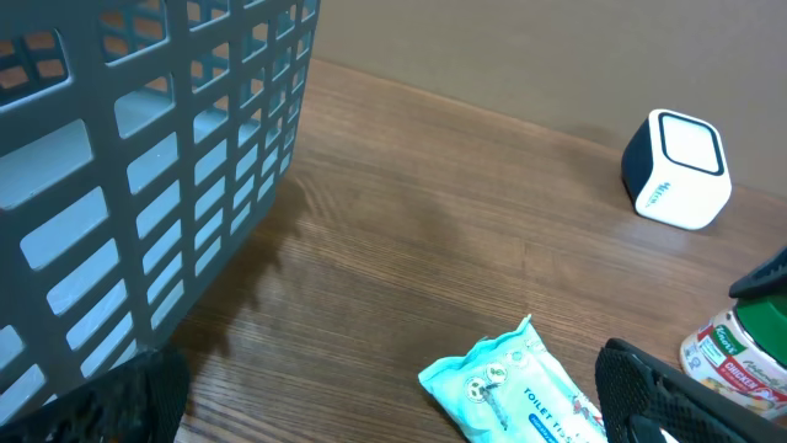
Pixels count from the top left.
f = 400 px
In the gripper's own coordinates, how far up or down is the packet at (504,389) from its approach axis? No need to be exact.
11 cm down
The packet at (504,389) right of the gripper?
yes
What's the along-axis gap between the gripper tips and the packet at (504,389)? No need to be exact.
9 cm
